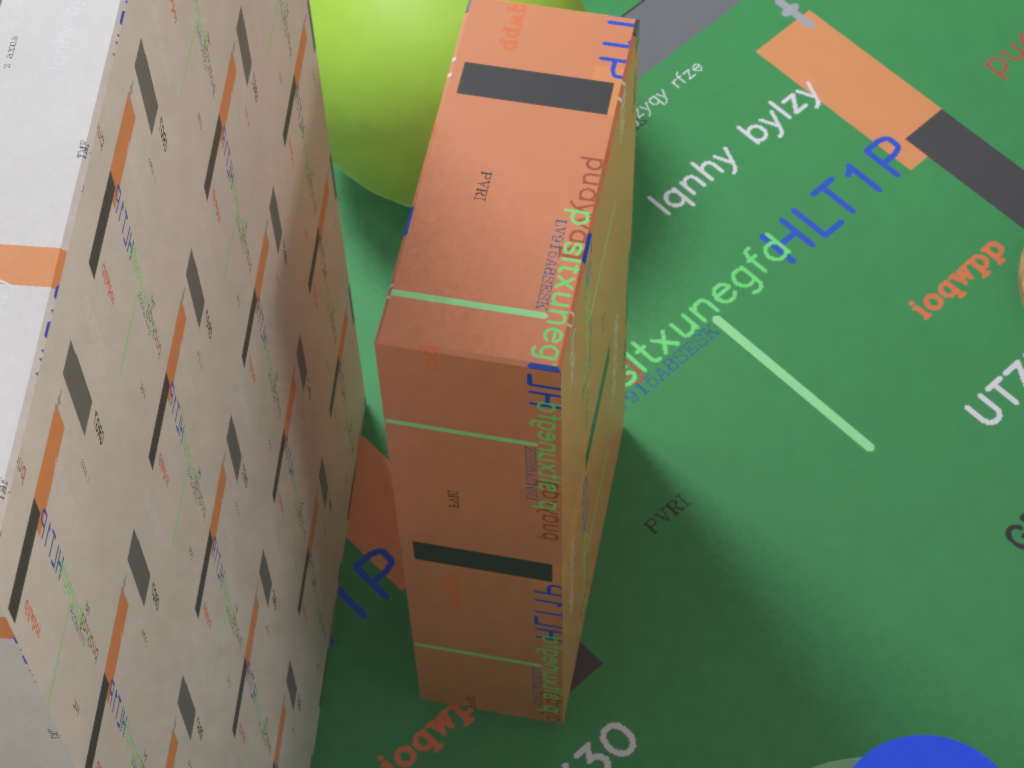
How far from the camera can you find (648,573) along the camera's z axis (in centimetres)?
59.6

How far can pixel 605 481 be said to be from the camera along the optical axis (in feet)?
1.924

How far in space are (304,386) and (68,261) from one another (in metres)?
0.209

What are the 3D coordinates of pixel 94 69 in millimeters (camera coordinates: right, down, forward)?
(-59, -44, 323)

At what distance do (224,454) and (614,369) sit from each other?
0.503 feet

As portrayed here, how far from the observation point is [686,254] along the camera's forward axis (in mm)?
649

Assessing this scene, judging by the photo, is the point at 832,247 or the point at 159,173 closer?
the point at 159,173

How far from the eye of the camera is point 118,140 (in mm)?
331

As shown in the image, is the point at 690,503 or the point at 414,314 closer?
the point at 414,314

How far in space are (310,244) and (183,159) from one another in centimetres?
13.7

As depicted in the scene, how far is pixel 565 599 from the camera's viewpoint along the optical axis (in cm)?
52.3

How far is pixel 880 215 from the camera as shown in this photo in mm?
655

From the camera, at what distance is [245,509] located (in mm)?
454

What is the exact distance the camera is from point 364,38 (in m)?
0.603

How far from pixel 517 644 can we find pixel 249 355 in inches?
4.94

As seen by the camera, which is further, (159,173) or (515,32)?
(515,32)

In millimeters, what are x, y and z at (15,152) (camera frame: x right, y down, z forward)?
(-68, -32, 316)

